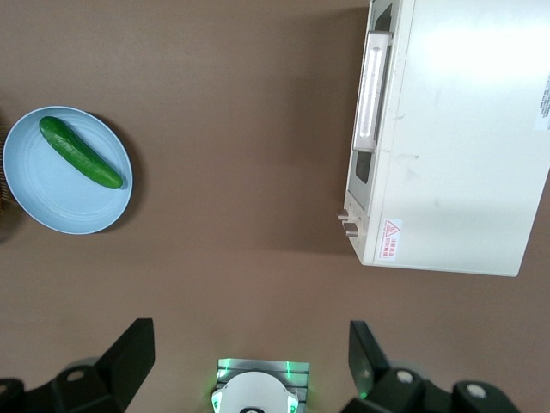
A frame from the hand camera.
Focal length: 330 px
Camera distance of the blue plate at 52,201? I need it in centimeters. approximately 60.6 centimeters
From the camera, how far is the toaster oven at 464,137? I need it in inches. approximately 14.8 inches
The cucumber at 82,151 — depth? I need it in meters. approximately 0.553 meters
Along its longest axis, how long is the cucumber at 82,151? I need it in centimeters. approximately 16.2 centimeters
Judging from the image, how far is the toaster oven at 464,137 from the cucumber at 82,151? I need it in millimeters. approximately 572 millimeters
